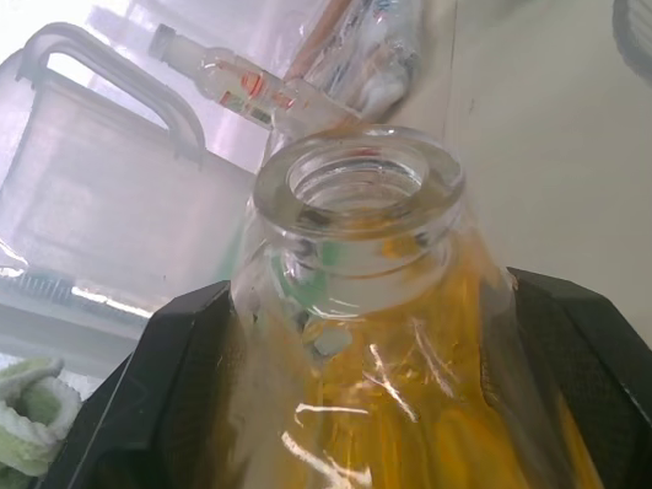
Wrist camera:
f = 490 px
Quick one: the spot at pixel x=34, y=418 or the spot at pixel x=577, y=435, which is farther out from the camera? Use a full sentence. Of the spot at pixel x=577, y=435 and the spot at pixel x=34, y=418, the more remote from the camera is the spot at pixel x=34, y=418.
What's the camera depth reading for the spot at pixel x=195, y=242? [m] Use a full sentence. By my estimate, the spot at pixel x=195, y=242 is 0.339 metres from the camera.
depth of the spot at pixel x=52, y=100
[m] Use a full sentence. The depth of the spot at pixel x=52, y=100 is 0.301 metres.
Checking: how far is the spot at pixel x=577, y=435 from the spot at pixel x=178, y=375? [m] Use a full sentence. The distance from the spot at pixel x=577, y=435 to the spot at pixel x=178, y=375 is 0.059 metres.
What depth would a depth sensor at the camera report for the spot at pixel x=178, y=218? [m] Use a full sentence. The spot at pixel x=178, y=218 lies at roughly 0.334 metres from the camera.
Need depth of the spot at pixel x=217, y=230 from the camera. [m] Use a full sentence. The spot at pixel x=217, y=230 lies at roughly 0.348 metres from the camera.
